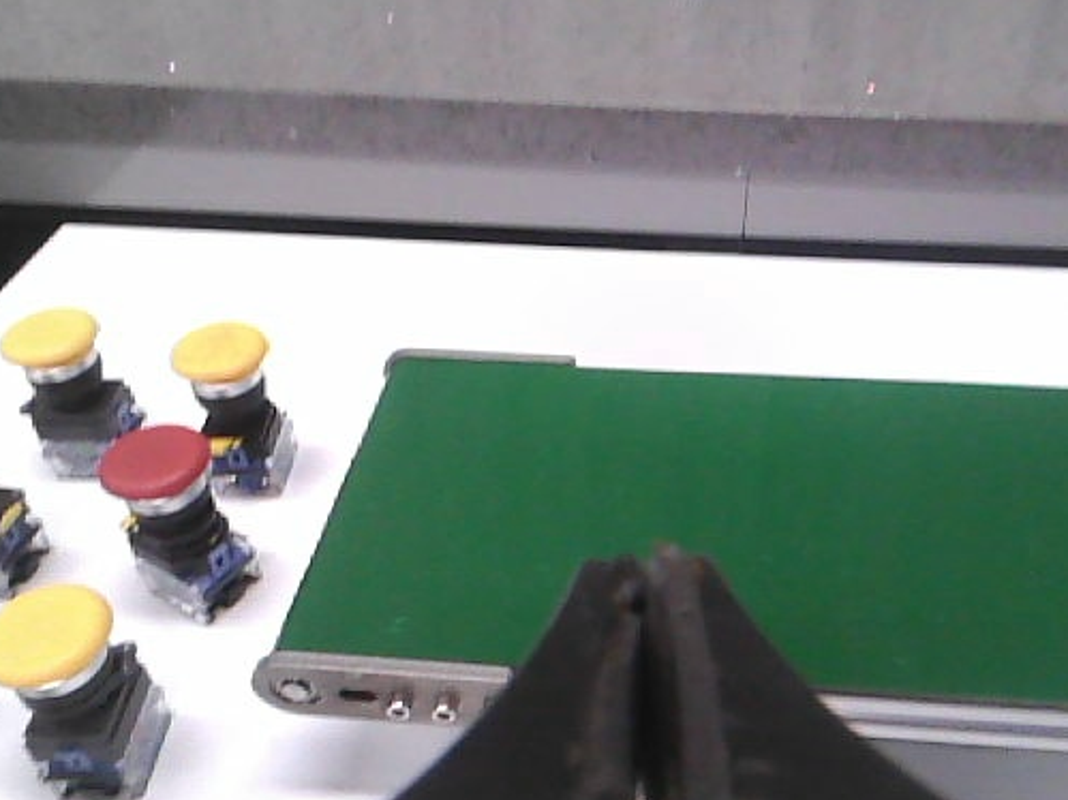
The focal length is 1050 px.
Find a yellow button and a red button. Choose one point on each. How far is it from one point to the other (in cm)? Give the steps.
Yellow button: pixel (43, 638), depth ≈ 32.1 cm
Red button: pixel (153, 460), depth ≈ 37.9 cm
Difference across the image ≈ 5.0 cm
Depth difference = 37.9 − 32.1 = 5.8 cm
Straight-line distance = √(difference across the image² + depth difference²) = √(5.0² + 5.8²) = 7.7 cm
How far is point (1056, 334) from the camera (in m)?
0.560
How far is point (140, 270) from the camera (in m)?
0.607
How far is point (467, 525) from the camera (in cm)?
36.4
